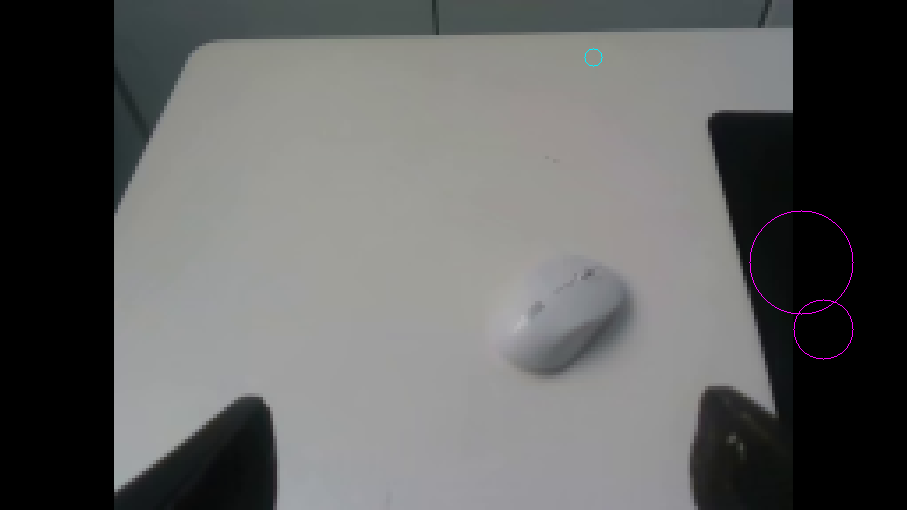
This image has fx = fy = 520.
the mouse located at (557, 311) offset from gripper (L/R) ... right by 0.072 metres
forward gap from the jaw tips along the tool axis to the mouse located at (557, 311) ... 0.231 metres
